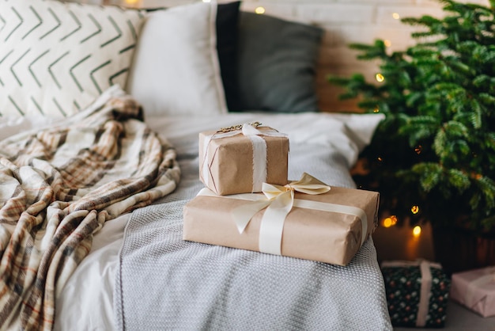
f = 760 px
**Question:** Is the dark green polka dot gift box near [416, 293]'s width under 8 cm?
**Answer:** no

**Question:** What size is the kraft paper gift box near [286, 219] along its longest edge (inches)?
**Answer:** My estimate is 14.8 in.

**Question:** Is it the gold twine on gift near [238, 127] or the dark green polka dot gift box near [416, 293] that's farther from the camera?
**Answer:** Looks like the dark green polka dot gift box.

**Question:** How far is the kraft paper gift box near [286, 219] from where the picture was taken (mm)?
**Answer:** 1447 mm, roughly.

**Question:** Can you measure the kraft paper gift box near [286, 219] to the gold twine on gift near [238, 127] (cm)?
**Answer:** Estimated: 28.8 cm.

